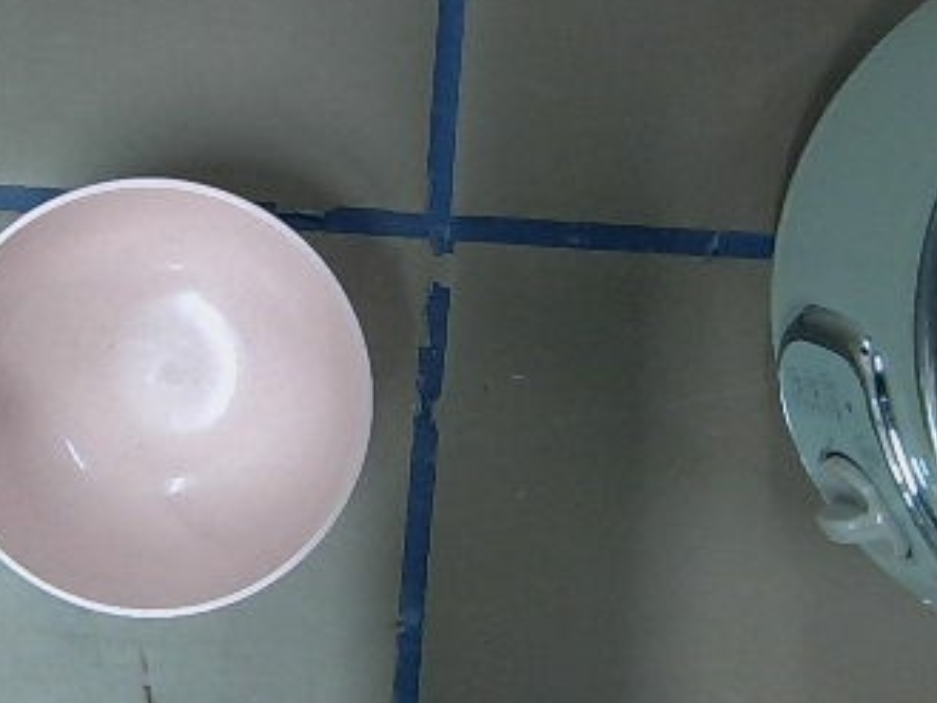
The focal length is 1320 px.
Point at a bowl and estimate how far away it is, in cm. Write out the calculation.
Pixel: (146, 402)
Opposite edges: (149, 180), (149, 616)
Size in pixels = 616 − 180 = 436 px
True size ≈ 15.1 cm
Depth = focal length × true size ÷ size in pixels = 1320 × 15.1 ÷ 436 = 45.7 cm
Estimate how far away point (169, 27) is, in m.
0.494
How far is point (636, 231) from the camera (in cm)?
50.3
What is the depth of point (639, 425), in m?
0.512
